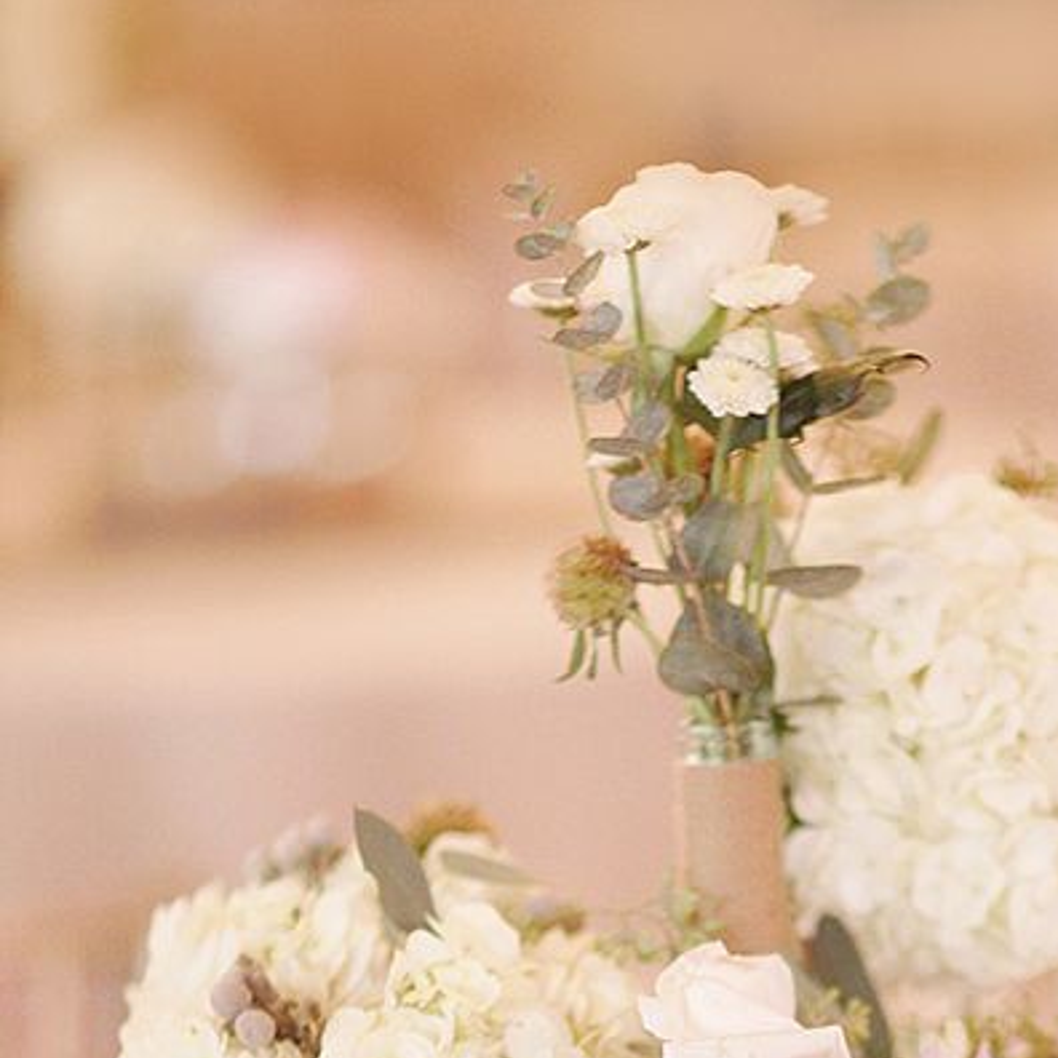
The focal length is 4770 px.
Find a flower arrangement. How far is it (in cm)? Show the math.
Location: (706, 410)
Edges: (701, 714), (712, 174)
Size in pixels = √((712 − 701)² + (714 − 174)²) = 540 px
Real size ≈ 16.5 cm
Depth = focal length × real size ÷ size in pixels = 4770 × 16.5 ÷ 540 = 145.8 cm
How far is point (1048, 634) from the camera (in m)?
1.504
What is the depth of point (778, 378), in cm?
145.1
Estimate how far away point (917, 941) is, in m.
1.540
